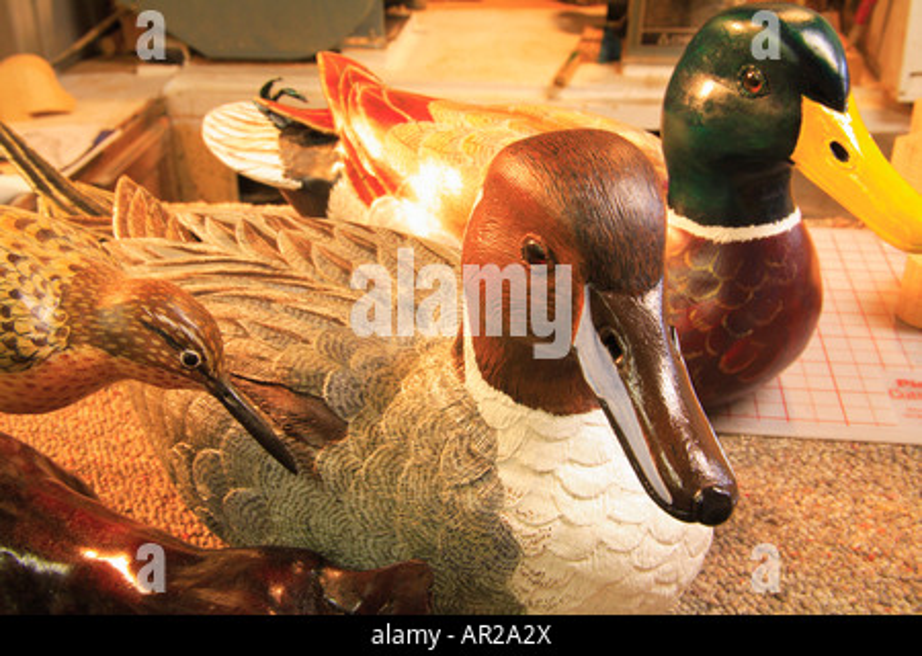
Query: How wide is the wooden duck decoy at pixel (455, 400) from the gripper's point of view, in centimeters? Answer in JSON.
Result: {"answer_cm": 18.2}
